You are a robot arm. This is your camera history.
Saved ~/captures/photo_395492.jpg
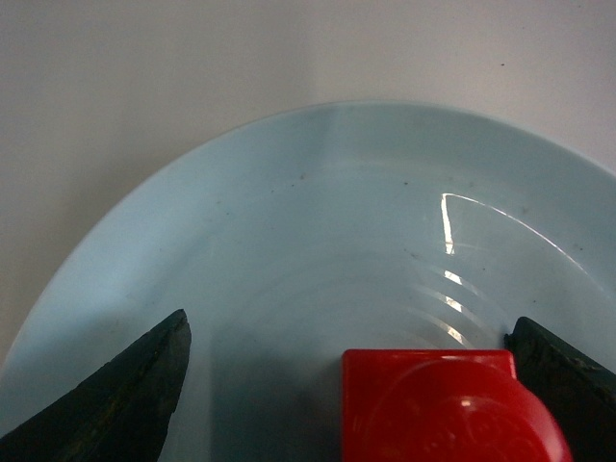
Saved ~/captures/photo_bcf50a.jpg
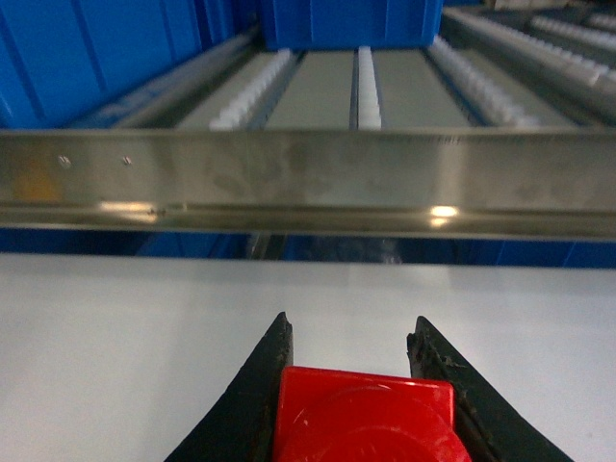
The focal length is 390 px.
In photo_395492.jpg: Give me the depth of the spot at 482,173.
115 mm
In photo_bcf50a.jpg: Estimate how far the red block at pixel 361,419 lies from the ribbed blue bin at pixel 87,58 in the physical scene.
475 mm
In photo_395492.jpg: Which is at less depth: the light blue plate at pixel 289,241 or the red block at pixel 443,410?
the red block
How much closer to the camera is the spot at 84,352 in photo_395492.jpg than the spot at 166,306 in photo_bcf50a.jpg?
298 mm
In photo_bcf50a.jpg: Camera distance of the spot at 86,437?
312 mm
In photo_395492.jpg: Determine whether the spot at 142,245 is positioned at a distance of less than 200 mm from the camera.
yes
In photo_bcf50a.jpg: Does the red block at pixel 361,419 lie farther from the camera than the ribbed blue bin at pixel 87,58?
no
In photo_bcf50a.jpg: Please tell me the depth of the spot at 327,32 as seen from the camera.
712 mm
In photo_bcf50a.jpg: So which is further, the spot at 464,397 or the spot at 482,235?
the spot at 482,235
